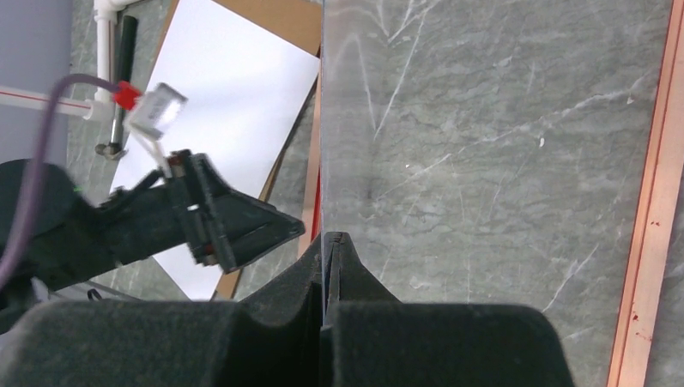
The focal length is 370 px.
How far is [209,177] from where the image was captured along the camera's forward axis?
297 mm

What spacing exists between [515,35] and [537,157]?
4.60 inches

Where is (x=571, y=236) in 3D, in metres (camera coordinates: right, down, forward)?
(0.202, 0.038, 0.324)

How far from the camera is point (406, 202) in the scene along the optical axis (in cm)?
39.9

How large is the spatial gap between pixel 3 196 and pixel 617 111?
450 millimetres

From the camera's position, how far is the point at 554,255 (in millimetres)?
330

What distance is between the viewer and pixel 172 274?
579mm

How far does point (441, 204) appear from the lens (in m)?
0.380

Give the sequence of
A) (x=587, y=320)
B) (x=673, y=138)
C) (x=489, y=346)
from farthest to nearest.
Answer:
(x=587, y=320)
(x=673, y=138)
(x=489, y=346)

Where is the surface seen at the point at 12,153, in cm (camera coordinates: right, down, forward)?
(-61.2, -7.5, 69.3)

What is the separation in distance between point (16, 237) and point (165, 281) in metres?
0.404

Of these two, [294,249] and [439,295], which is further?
[294,249]

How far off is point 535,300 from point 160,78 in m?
0.601

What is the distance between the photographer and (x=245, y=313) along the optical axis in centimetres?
3.9

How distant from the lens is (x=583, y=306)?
320 millimetres

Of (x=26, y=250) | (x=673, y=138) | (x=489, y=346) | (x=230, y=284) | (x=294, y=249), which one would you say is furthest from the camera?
(x=230, y=284)

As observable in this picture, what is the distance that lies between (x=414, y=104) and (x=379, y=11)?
114mm

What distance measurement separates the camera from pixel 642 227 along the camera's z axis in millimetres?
298

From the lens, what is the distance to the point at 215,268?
1.765ft

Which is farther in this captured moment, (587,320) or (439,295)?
(439,295)

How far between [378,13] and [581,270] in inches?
12.93

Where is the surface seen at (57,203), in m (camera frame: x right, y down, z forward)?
(-0.178, 0.006, 0.233)

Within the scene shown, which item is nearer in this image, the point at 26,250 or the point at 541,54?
the point at 26,250
